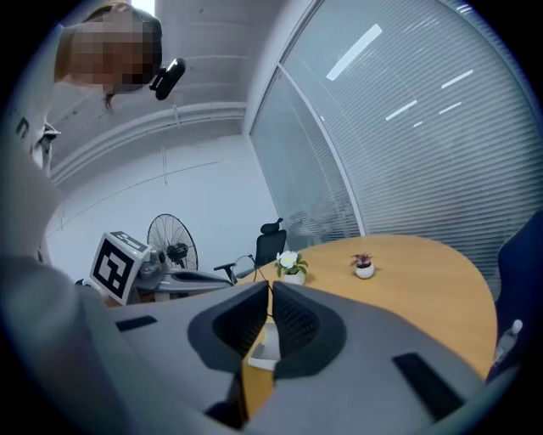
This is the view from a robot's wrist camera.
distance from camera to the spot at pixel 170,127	124.9 cm.
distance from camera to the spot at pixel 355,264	37.0 cm.
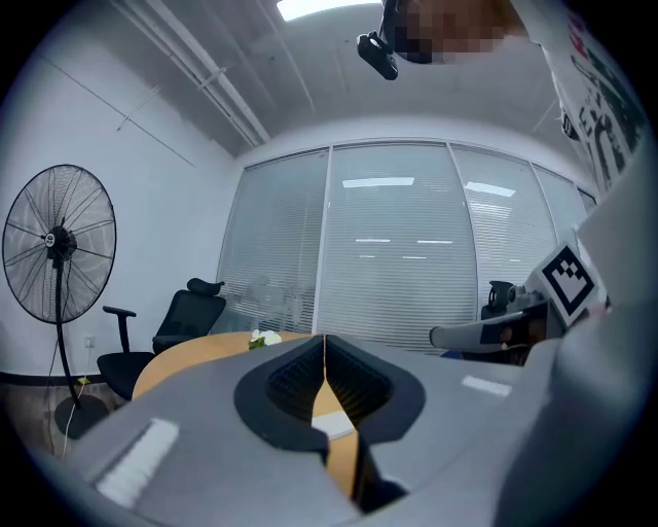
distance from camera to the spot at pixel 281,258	122.5 cm.
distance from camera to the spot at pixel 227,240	143.0 cm.
